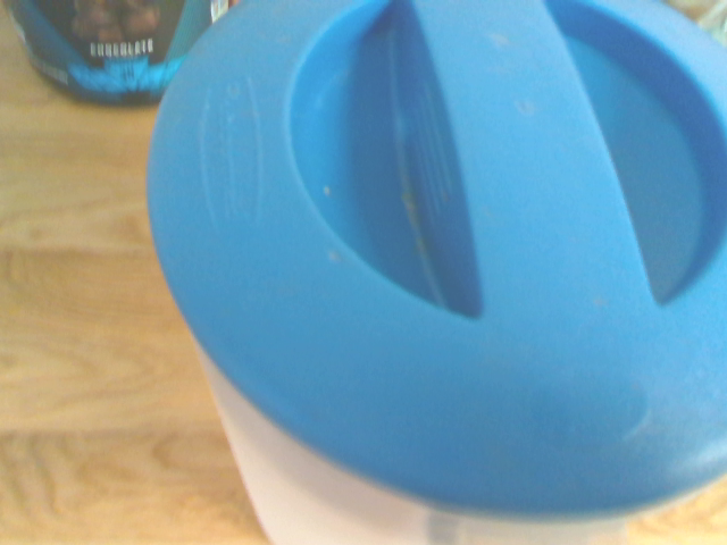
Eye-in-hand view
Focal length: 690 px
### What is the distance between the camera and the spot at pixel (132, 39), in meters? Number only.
0.351

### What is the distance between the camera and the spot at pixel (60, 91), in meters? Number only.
0.391

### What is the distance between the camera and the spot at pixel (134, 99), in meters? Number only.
0.387

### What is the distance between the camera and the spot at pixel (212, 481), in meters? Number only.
0.305

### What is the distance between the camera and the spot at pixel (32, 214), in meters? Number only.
0.360

